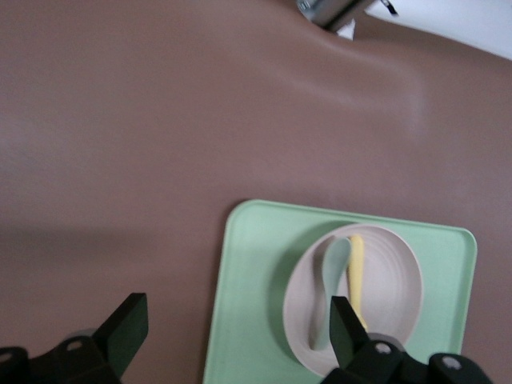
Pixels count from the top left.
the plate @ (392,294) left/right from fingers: right 18.6 centimetres
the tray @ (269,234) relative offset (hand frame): right 2.2 centimetres; up 0.0 centimetres; forward 19.6 centimetres
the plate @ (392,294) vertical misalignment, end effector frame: down 8.8 centimetres
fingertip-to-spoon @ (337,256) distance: 22.9 centimetres
